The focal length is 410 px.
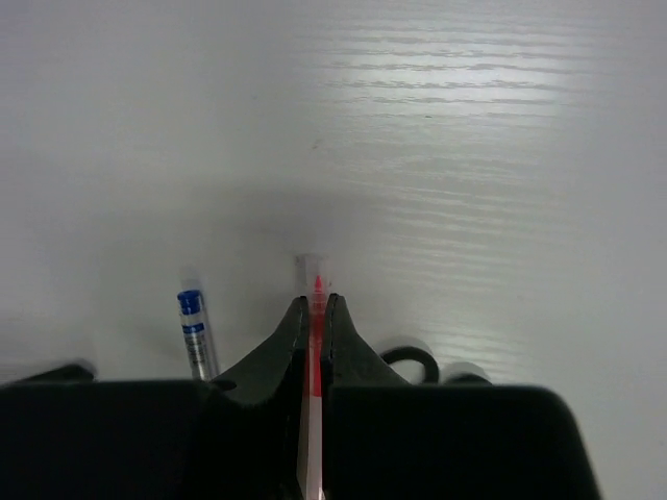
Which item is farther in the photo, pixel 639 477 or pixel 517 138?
pixel 639 477

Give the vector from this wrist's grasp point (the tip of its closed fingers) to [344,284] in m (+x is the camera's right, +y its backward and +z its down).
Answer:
(0.009, -0.011, -0.007)

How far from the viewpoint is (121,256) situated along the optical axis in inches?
6.29

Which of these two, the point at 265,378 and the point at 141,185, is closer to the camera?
the point at 265,378

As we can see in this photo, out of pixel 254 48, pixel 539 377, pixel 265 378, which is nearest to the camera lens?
pixel 265 378

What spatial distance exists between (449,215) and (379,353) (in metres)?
0.061

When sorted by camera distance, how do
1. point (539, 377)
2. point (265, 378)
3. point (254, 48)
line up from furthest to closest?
1. point (539, 377)
2. point (254, 48)
3. point (265, 378)

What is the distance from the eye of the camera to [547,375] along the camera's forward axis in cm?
16.6

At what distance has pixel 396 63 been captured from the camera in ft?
0.467

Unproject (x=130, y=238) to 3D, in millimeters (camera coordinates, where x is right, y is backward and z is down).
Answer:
(-79, -158, -6)

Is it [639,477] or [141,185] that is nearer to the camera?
[141,185]

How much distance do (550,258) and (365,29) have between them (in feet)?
0.353

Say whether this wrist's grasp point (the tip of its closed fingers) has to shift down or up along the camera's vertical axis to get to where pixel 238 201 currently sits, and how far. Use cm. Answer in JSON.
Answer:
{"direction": "up", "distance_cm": 3.8}

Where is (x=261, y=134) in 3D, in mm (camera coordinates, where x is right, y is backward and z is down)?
(-27, -149, -43)

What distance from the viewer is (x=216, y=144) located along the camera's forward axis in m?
0.150

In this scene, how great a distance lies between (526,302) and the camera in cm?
16.0

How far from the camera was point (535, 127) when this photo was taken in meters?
0.146

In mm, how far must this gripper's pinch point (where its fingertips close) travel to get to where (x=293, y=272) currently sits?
19

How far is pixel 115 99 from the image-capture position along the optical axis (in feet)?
0.483

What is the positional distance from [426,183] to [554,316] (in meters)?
0.073

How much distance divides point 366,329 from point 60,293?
0.123 meters

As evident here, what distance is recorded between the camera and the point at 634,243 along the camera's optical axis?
154mm

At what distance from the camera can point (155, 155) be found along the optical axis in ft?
0.496

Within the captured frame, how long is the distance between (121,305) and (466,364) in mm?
141

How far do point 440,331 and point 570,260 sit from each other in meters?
0.056

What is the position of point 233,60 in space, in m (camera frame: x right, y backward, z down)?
(-0.036, -0.144, -0.067)

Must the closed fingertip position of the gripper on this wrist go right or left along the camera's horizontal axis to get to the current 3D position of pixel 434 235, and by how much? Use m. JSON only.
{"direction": "right", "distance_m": 0.042}
